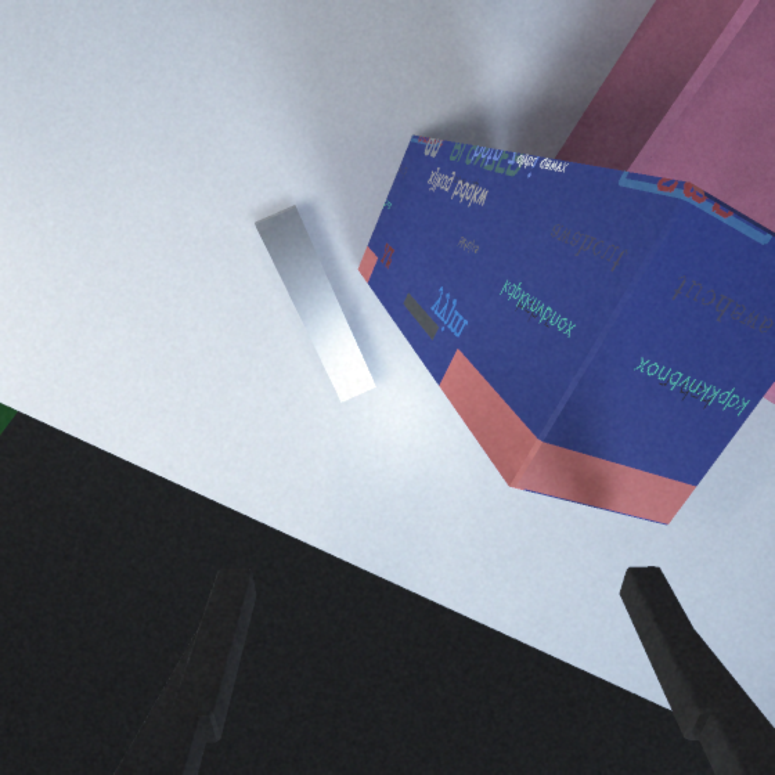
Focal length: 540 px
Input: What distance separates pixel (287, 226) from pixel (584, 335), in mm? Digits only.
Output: 163
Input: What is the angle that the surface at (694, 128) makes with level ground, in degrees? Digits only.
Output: 0
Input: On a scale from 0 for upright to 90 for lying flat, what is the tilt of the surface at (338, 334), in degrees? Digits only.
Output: 90
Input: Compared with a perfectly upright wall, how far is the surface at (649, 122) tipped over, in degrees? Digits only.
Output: 1
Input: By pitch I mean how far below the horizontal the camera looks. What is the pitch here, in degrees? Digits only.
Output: 60
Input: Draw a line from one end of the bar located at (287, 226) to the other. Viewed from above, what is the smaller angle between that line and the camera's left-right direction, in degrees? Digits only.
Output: 70
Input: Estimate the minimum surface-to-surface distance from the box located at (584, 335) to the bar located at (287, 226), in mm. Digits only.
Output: 14
